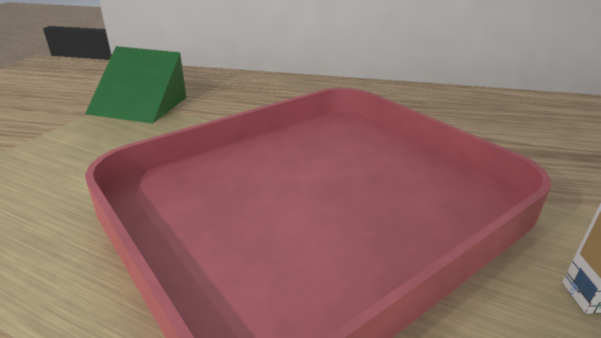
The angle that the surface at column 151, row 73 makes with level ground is 37°.
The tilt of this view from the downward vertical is 58°.
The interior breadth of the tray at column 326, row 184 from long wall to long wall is 233 millimetres.
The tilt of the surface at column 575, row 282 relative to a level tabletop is 90°.
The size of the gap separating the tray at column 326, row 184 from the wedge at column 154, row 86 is 93 millimetres.
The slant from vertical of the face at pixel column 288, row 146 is 90°.
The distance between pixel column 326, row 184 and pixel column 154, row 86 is 247 millimetres.
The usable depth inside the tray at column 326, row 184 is 26 millimetres.
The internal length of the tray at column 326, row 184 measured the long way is 279 millimetres.
